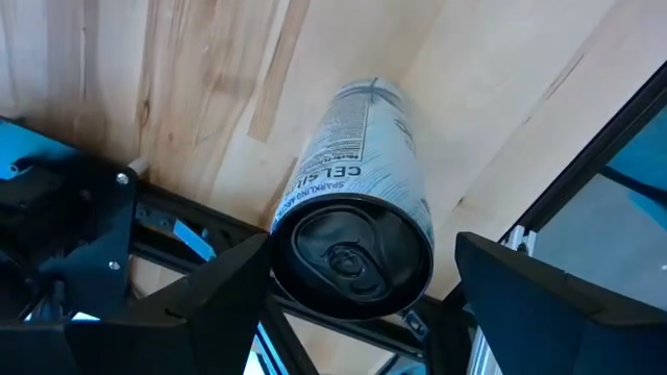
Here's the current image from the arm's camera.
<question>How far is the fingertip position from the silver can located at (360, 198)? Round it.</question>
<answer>around 2 cm</answer>
